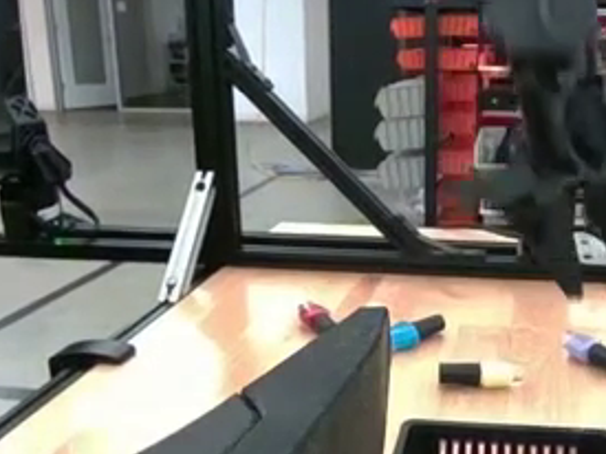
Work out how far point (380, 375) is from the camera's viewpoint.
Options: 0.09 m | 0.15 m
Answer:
0.09 m
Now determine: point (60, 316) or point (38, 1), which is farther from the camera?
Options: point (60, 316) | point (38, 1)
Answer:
point (38, 1)
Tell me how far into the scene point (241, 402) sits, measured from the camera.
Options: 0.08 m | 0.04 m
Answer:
0.08 m
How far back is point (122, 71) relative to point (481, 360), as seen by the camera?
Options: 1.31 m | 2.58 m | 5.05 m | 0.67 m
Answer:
5.05 m
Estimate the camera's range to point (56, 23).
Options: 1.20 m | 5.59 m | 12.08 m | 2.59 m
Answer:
5.59 m
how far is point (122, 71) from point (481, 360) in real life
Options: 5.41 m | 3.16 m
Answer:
5.41 m
